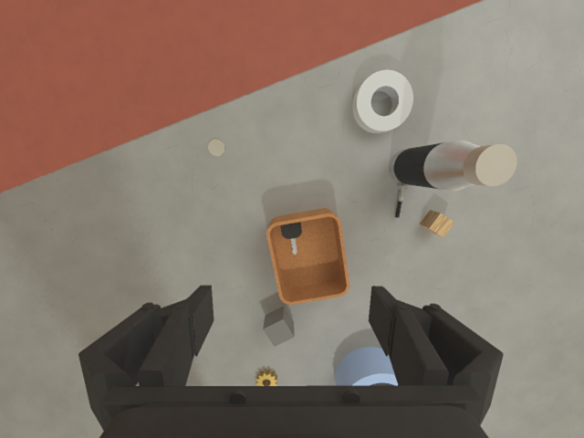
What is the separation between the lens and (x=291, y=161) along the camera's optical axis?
0.303 m

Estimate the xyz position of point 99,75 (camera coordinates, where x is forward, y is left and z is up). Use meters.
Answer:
(1.085, 0.872, 0.652)

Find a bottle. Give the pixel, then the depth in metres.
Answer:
(453, 165), 0.195 metres

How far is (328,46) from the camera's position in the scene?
107.5 centimetres

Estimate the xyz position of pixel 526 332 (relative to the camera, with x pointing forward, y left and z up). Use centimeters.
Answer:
(36.1, -35.3, -17.1)

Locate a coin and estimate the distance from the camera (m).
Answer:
(216,147), 0.296 m

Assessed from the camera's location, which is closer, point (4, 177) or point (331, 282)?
point (331, 282)

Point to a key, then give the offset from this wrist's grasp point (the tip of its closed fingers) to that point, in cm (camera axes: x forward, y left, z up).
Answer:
(292, 233), offset (18.0, -0.1, 3.0)

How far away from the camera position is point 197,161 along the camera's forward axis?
0.302 metres

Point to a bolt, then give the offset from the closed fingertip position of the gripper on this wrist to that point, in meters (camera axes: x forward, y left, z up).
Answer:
(400, 200), offset (0.172, -0.140, 0.072)

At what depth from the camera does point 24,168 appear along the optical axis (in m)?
1.165

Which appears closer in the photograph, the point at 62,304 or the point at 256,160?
the point at 256,160

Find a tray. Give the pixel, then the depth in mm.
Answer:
(310, 257), 327 mm

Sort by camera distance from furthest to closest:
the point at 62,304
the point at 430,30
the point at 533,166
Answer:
1. the point at 62,304
2. the point at 533,166
3. the point at 430,30

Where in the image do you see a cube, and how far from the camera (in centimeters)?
(278,326), 31.7 centimeters

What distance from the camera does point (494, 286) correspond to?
34.4 cm

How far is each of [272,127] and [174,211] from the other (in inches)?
6.57

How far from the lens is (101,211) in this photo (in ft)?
1.027

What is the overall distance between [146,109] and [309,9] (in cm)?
86.3

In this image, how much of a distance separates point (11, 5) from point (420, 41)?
1.699 m

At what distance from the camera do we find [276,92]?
0.286 meters

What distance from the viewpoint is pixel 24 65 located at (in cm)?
107.2

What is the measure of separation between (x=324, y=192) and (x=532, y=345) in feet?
1.316
